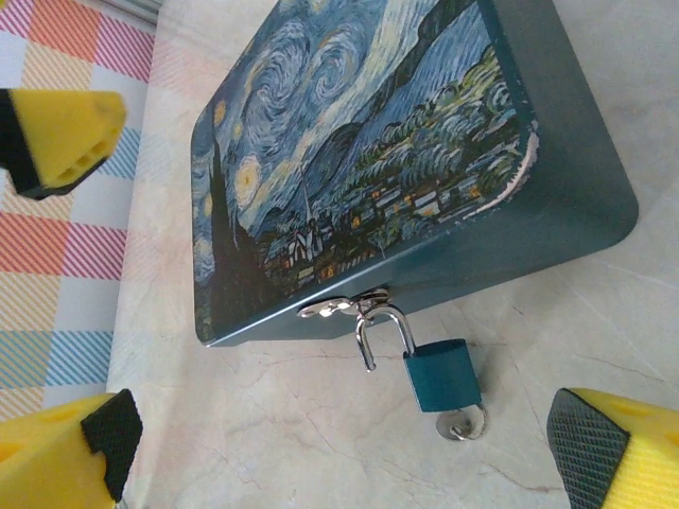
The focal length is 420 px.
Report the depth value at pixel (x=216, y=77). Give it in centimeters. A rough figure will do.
43 cm
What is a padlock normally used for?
Securing something against being opened
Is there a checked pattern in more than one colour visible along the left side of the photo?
Yes, a multicoloured checked pattern is visible there.
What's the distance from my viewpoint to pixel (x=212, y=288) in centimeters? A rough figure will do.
19 cm
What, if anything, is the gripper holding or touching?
Nothing
